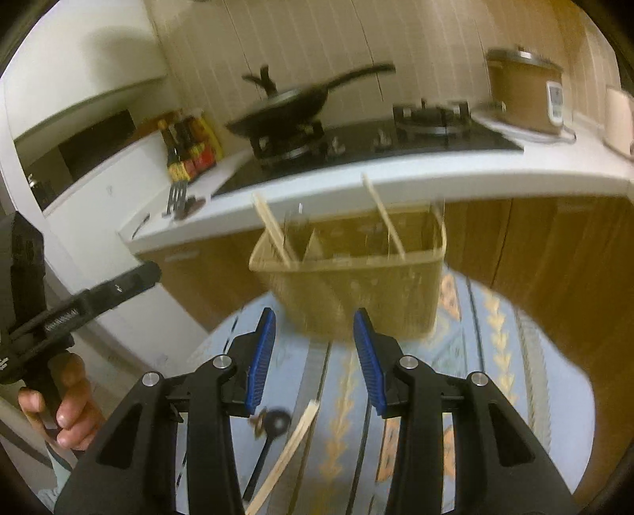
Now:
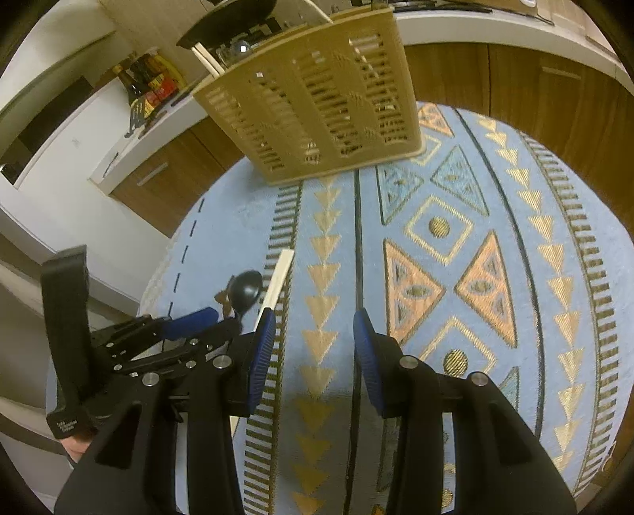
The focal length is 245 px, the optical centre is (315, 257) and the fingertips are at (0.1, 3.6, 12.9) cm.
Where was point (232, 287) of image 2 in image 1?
[266, 418]
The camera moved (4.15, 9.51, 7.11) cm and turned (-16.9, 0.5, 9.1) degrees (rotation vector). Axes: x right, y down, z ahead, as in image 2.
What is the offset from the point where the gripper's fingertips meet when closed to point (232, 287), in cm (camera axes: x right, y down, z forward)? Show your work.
Match in image 1: (266, 418)
Lens distortion: large, but it has little effect on this depth
With the camera's turn undone = (266, 418) rotated by (16.9, -0.5, -9.1) degrees = (288, 334)
Shift in x = 288 − 232 = 56 px
Pixels from centre = 288 − 315 = -27 px
Depth = (focal length × move right − pixels from centre × move ahead) ÷ shift = (245 × 4.15 − (-27) × 7.11) ÷ 56 = (1016.75 − (-191.97)) ÷ 56 = 1208.72 ÷ 56 = 21.6 cm
Right of the camera ≈ -7.7 cm
Down from the camera ≈ 2.8 cm
From the fingertips = (right, down, depth) − fingertips = (-7.7, 2.8, 21.6) − (0.1, 3.6, 12.9) = (-7.8, -0.8, 8.7) cm
Between the fingers? no
